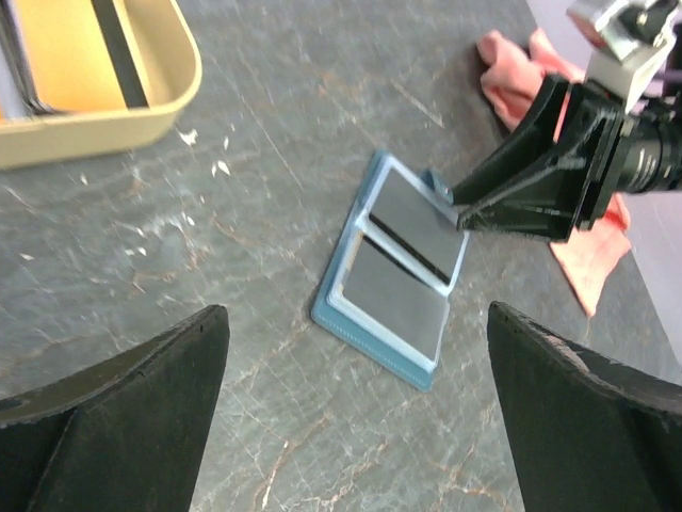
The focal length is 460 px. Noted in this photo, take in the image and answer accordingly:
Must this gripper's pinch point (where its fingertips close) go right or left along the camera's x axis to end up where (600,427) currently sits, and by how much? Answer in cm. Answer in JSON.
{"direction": "right", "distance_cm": 4.0}

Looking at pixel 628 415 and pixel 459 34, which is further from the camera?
pixel 459 34

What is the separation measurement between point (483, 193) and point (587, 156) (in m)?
0.09

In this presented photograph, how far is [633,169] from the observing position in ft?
1.01

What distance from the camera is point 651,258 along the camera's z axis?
64.4cm

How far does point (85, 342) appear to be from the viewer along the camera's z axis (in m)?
0.21

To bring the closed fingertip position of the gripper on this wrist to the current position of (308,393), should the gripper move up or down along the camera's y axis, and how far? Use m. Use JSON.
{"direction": "down", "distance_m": 0.059}

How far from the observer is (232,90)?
0.30 meters

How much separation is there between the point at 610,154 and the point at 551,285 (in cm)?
20.0

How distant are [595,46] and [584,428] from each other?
0.30 m

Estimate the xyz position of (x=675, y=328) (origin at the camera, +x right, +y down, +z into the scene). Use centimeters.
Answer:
(48.2, 10.4, 63.7)

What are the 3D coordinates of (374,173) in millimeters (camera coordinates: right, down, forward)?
(25, -62, 346)

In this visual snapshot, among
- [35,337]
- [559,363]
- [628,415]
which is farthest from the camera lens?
[35,337]

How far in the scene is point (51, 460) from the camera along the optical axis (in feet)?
0.22

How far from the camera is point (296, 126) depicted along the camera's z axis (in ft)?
1.06

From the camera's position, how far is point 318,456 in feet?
0.83

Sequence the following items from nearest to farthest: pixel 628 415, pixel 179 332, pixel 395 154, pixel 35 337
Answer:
pixel 628 415
pixel 179 332
pixel 35 337
pixel 395 154

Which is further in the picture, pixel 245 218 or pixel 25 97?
pixel 245 218

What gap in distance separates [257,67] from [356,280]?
6.32 inches

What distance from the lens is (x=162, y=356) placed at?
103 mm

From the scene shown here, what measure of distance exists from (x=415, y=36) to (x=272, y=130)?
9.19 inches

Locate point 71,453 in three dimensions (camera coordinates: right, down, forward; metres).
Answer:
(-0.041, 0.030, 0.071)

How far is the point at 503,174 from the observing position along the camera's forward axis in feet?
1.18

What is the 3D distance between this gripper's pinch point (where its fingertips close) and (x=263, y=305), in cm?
12.5

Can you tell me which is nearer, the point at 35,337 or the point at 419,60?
the point at 35,337

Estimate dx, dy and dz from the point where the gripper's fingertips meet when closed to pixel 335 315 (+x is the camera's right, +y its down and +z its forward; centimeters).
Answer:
(-0.8, 1.7, 12.9)

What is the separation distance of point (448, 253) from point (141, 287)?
21.9cm
